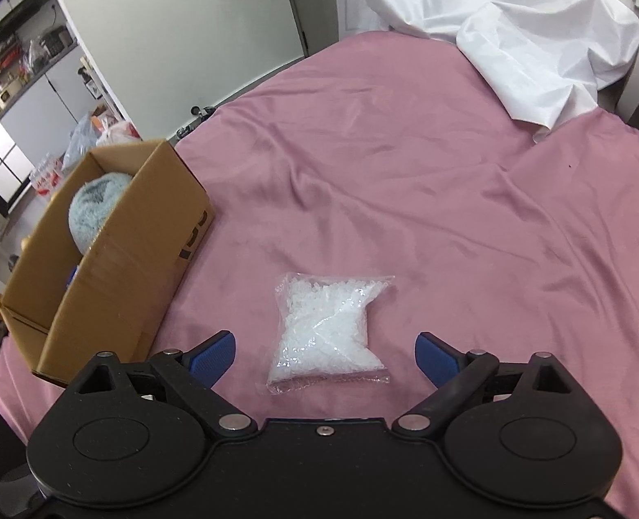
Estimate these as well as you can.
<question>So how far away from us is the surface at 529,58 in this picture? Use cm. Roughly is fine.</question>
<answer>~32cm</answer>
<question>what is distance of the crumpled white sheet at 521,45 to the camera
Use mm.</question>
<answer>~323mm</answer>
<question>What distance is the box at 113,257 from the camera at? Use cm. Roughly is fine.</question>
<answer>~17cm</answer>
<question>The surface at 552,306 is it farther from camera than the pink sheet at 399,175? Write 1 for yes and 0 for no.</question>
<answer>0</answer>
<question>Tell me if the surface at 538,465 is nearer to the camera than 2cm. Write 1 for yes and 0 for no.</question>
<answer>0</answer>
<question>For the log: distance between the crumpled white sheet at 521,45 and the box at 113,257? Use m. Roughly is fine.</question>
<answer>~0.61m</answer>
